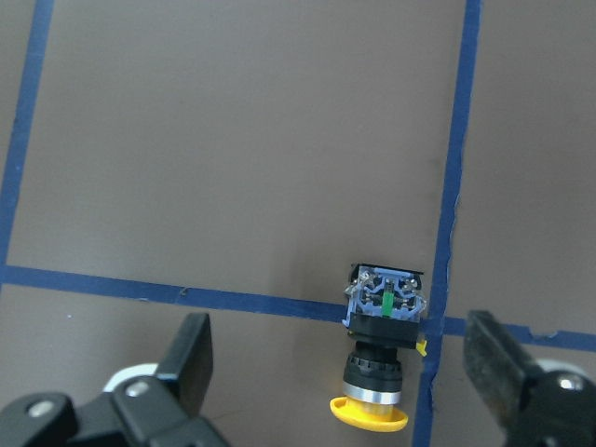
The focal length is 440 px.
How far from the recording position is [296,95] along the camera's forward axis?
24.3 cm

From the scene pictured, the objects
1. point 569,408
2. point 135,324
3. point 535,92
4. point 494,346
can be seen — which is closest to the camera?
point 569,408

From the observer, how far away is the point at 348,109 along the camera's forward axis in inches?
9.63

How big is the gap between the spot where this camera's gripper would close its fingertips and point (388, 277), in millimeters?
64

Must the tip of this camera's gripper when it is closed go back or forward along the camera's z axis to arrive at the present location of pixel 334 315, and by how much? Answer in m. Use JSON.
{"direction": "forward", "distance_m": 0.079}

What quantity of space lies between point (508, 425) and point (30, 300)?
0.231 meters

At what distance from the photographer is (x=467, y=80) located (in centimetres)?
24.9

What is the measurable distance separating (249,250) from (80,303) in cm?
9.3

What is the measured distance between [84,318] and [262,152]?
0.130 meters

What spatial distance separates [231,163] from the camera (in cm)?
23.9

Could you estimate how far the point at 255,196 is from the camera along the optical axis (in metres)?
0.239

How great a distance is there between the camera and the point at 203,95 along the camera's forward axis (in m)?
0.240

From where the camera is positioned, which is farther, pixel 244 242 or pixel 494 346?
pixel 244 242

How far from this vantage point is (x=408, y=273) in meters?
0.214

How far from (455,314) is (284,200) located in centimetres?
11.4

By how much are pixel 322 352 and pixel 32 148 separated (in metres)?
0.192

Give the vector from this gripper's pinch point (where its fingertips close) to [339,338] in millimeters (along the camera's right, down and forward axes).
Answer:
(7, 25, 79)

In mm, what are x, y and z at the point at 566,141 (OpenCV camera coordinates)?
(151, -47, 251)

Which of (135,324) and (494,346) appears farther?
(135,324)

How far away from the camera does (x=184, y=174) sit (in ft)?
0.779

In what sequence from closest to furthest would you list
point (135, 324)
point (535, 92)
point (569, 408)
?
point (569, 408) → point (135, 324) → point (535, 92)

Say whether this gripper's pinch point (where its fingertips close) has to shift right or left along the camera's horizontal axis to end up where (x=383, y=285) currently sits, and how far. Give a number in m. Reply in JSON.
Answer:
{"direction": "right", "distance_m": 0.027}

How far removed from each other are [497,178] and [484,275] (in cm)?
5.5

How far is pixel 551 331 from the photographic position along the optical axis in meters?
0.244

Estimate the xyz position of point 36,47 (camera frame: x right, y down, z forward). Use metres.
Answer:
(-0.147, -0.095, 0.237)

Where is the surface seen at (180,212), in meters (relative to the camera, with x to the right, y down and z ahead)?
(-0.068, -0.005, 0.236)
